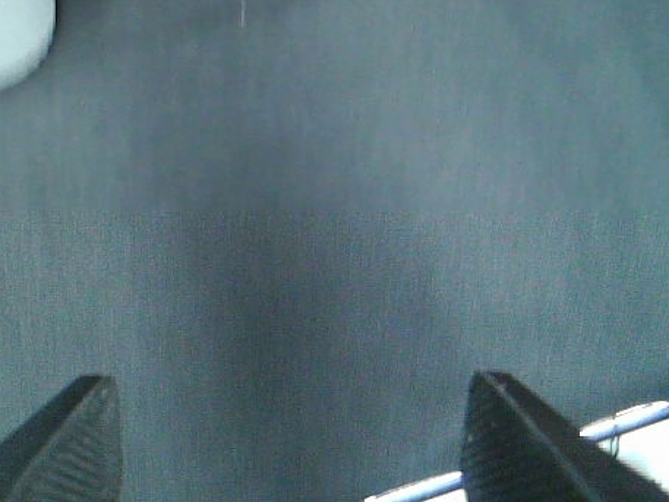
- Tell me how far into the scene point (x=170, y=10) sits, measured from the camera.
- Looks like 39.5 centimeters.
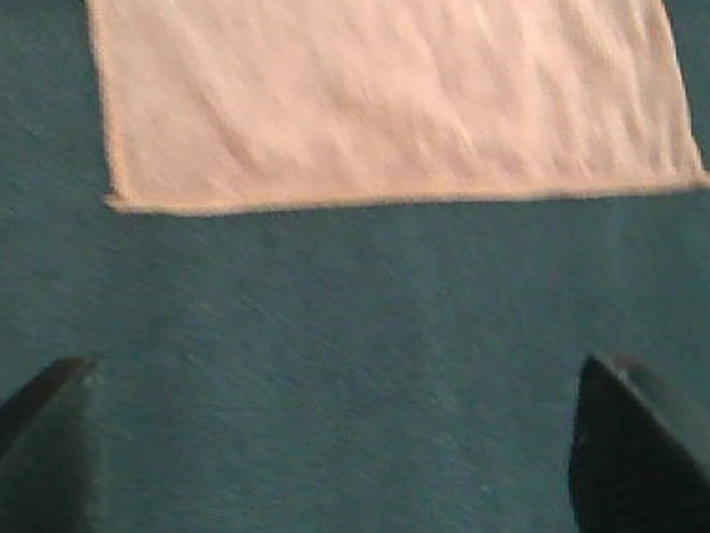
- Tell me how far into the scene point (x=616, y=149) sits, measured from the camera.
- Looks like 47.4 centimeters.
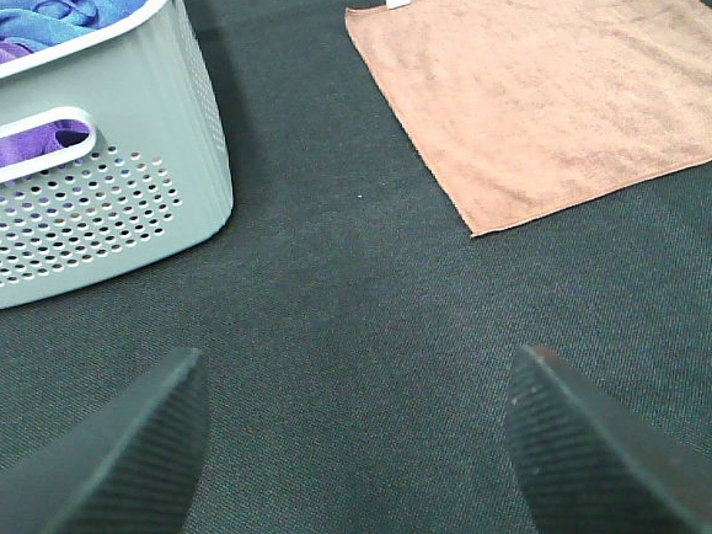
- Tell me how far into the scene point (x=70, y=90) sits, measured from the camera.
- Looks like 33.5 centimeters.
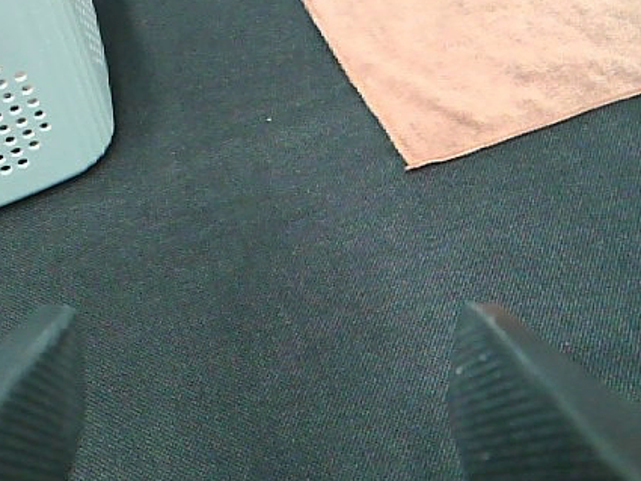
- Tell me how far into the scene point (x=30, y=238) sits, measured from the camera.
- Looks like 42.9 centimeters.
